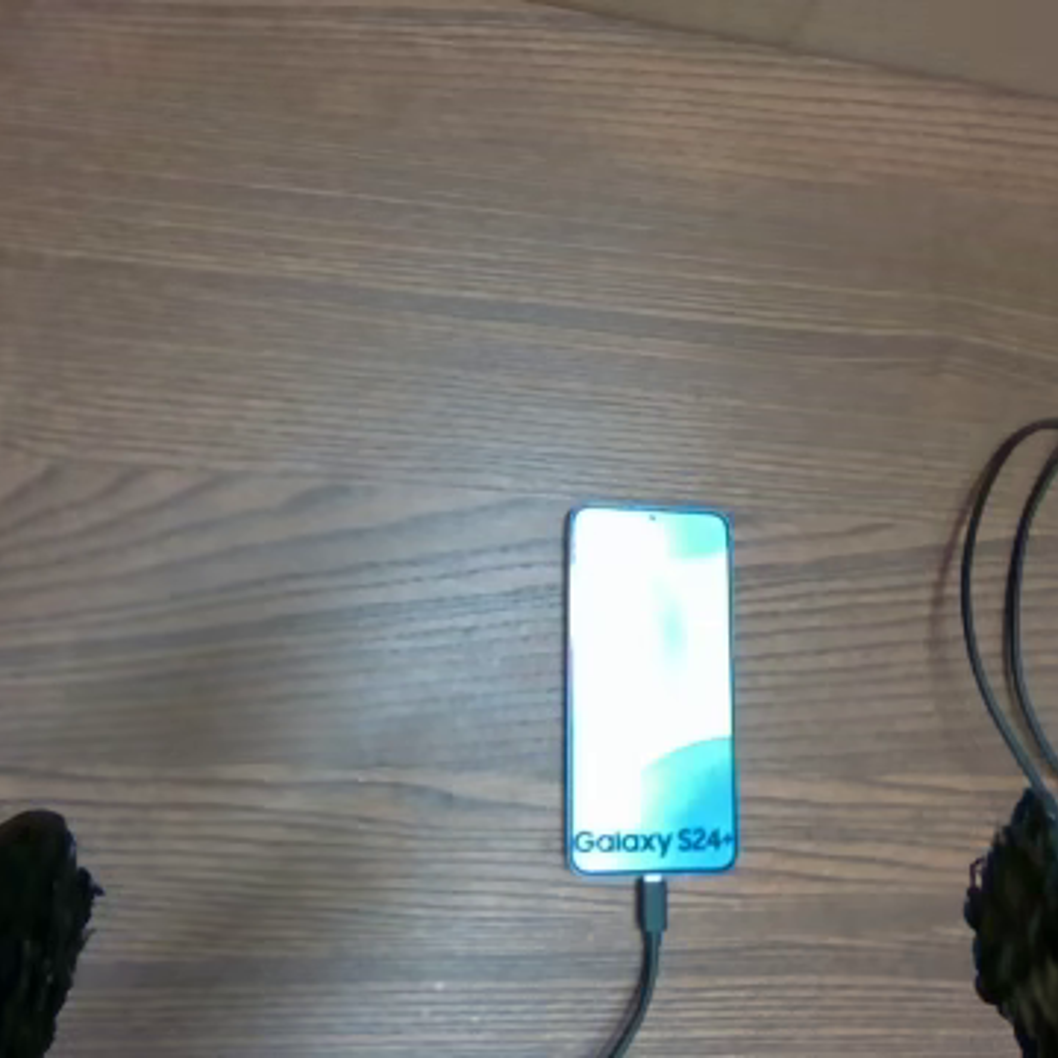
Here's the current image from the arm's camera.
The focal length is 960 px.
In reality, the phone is 2.9in wide.
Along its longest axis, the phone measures 6.1in.
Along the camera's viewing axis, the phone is 16.8in out.
